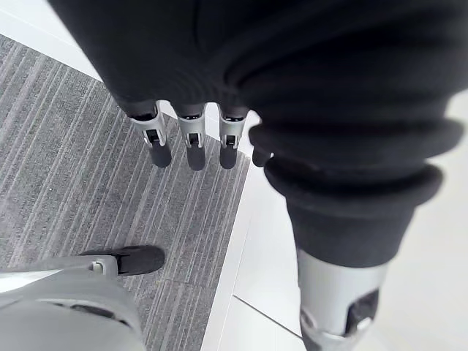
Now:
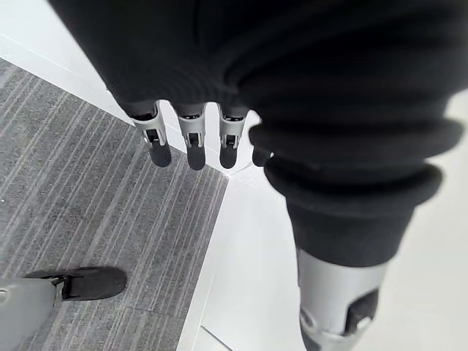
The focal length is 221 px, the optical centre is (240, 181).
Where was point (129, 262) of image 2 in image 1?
[165, 240]
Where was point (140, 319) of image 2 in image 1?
[178, 290]
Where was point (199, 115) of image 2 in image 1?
on the gripper
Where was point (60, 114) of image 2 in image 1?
[91, 102]
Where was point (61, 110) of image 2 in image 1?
[91, 98]
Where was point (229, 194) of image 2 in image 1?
[251, 176]
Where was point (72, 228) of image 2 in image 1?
[114, 212]
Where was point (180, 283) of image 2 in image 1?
[210, 258]
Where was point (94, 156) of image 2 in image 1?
[127, 143]
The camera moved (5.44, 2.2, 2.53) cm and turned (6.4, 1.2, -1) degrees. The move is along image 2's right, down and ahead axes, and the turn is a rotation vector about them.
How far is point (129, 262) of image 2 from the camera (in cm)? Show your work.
In image 1: (165, 240)
Lens distortion: small
Without the rotation = (165, 240) rotated by (-6.4, -1.2, 1) degrees = (156, 266)
Parallax in x = 156 - 129 = 27 px
Pixels from centre = 156 - 240 = -84 px
Depth = (focal length * move right - pixels from centre * move ahead) / parallax = (221 * 5.44 - (-84) * 2.53) / 27 = (1202.24 - (-212.52)) / 27 = 1414.76 / 27 = 52.4 cm
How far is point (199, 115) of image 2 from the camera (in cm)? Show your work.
In image 1: it moves with the camera, so can't triangulate
Estimated depth ≈ 15.6 cm
